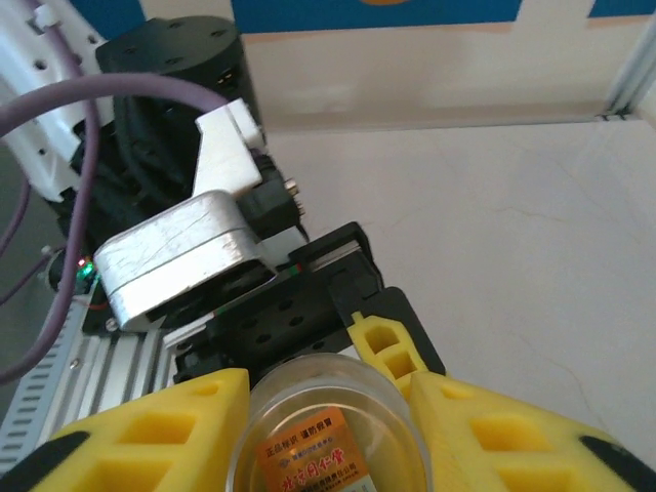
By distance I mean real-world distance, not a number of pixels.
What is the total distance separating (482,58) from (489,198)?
25.0 cm

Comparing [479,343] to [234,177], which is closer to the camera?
[234,177]

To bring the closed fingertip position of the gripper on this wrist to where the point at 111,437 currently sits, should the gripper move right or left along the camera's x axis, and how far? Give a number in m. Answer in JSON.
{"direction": "left", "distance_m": 0.036}

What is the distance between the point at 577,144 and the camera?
2.025 feet

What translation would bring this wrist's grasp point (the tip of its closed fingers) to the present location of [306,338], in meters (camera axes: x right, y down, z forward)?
(-0.009, 0.005, 0.074)

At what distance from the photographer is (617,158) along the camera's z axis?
0.596 m

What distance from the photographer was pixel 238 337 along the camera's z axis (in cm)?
16.3

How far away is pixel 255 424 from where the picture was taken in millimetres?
82

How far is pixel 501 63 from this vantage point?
2.117 ft

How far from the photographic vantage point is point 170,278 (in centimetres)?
10.5

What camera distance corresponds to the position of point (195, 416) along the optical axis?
0.070m

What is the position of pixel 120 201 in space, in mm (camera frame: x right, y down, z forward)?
(-120, -26, 234)

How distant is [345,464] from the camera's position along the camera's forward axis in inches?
3.17

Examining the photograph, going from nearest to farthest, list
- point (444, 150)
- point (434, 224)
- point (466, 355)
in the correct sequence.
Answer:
point (466, 355), point (434, 224), point (444, 150)

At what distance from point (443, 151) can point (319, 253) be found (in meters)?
0.495

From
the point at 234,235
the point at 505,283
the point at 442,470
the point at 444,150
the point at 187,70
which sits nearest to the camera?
the point at 442,470

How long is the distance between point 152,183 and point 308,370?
0.148 m

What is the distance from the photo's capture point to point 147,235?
109mm

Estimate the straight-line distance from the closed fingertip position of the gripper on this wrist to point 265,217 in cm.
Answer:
5.2

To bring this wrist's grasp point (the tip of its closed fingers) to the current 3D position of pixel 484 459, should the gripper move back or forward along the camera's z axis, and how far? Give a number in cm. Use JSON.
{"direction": "back", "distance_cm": 3.6}

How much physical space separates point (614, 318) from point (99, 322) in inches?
22.15

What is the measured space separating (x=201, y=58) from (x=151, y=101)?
0.027m

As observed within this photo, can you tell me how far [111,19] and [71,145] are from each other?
43.7 cm

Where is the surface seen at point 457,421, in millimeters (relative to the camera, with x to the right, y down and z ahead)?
(23, 30, 69)

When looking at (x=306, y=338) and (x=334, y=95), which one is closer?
(x=306, y=338)

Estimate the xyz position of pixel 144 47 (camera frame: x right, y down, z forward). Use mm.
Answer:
(-79, -86, 172)
